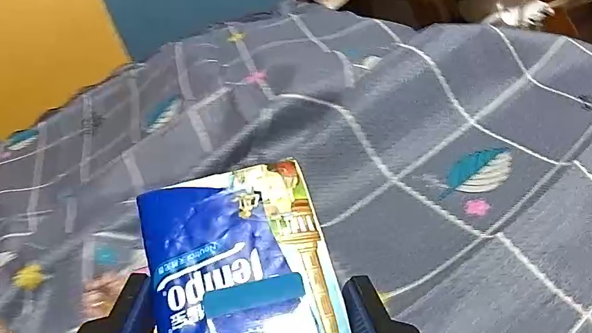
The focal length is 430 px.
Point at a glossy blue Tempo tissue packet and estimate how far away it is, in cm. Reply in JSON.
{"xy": [252, 328], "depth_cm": 10.3}
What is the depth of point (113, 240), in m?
0.398
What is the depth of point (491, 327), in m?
0.212
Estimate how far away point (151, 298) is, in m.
0.111
